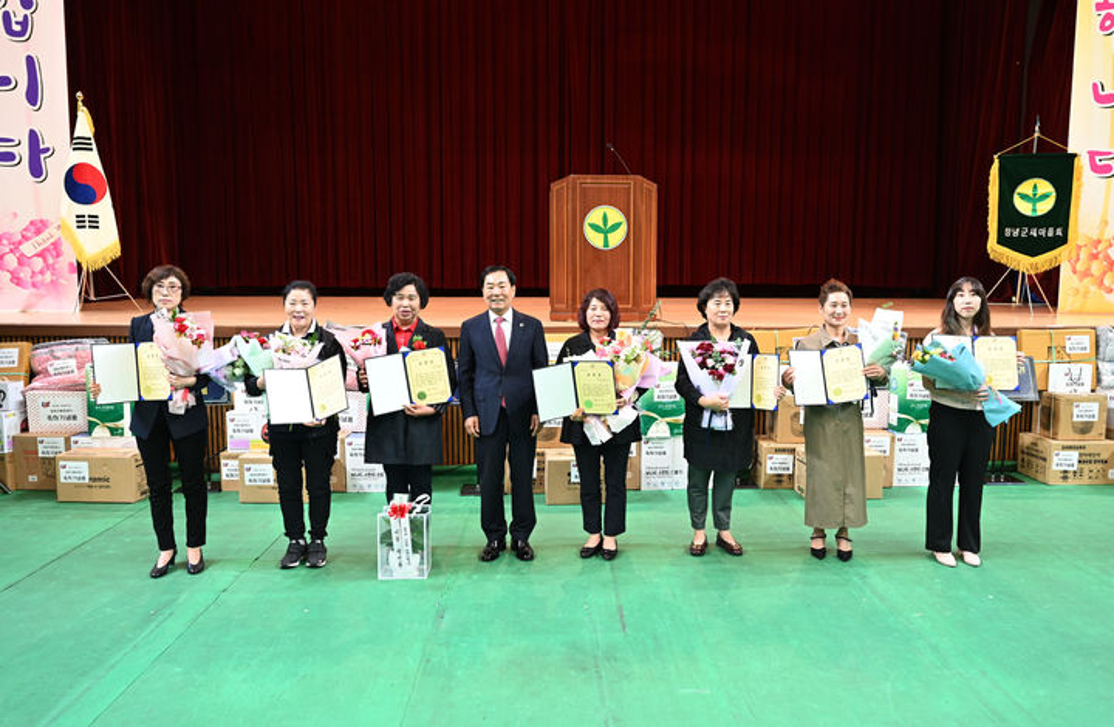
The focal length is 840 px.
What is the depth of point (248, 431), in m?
4.992
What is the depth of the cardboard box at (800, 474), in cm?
501.2
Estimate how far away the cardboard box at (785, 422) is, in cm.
515.6
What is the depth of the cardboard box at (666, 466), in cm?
506.2
